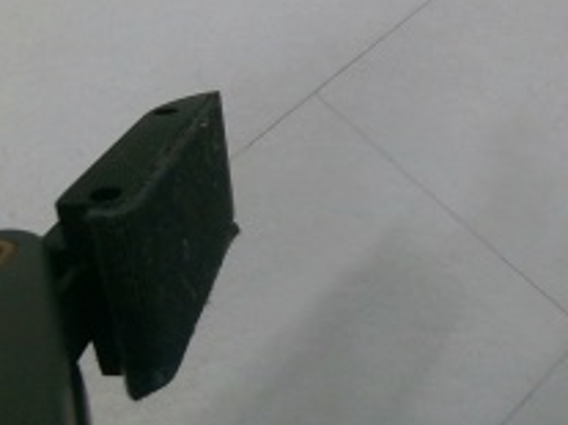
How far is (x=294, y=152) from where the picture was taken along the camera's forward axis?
0.153 meters

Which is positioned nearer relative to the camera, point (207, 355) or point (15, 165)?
point (207, 355)

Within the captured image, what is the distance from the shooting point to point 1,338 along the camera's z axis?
6.8 centimetres

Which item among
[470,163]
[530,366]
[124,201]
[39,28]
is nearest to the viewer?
[124,201]

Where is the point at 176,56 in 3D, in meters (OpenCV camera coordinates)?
(-0.030, -0.045, 0.175)

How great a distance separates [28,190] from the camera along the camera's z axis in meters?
0.165

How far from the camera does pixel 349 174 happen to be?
5.80 inches

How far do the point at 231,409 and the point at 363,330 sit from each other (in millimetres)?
32

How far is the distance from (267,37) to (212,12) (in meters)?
0.020

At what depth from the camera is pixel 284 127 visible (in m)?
0.157

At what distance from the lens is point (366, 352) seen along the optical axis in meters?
0.128

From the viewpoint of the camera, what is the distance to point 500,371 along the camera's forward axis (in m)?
0.120

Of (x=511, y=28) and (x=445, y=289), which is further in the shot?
(x=511, y=28)

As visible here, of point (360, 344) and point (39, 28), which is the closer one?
point (360, 344)

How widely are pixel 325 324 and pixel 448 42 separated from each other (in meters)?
0.084

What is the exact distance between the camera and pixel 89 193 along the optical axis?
82 mm

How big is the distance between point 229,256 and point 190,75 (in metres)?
0.057

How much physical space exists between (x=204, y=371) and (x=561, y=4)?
134 mm

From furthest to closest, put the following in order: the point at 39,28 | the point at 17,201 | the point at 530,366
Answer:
the point at 39,28, the point at 17,201, the point at 530,366

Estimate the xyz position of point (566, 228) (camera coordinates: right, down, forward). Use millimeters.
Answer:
(65, 4, 129)

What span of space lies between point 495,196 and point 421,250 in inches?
0.89

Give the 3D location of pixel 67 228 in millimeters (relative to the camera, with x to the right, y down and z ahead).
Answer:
(-27, 2, 82)

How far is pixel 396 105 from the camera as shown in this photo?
15.3cm
